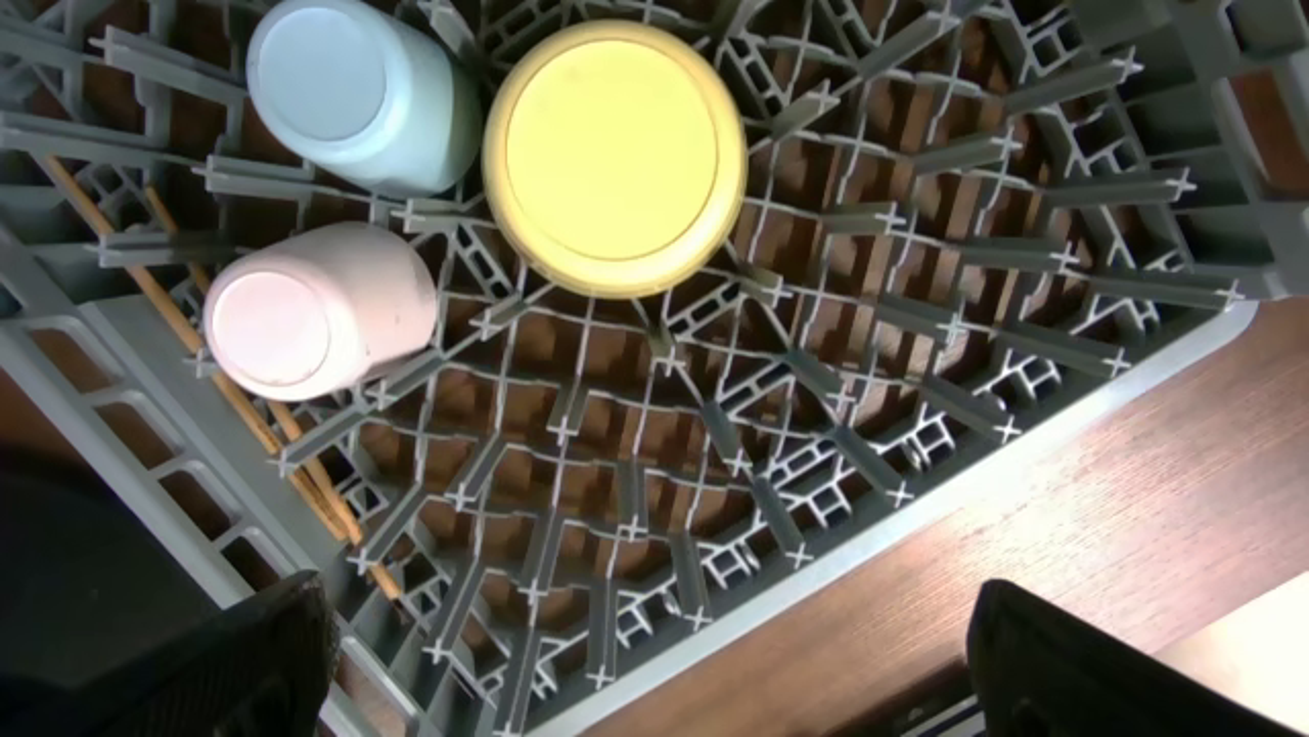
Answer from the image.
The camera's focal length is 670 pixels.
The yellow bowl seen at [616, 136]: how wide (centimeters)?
10.3

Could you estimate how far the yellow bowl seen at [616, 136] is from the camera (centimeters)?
25.3

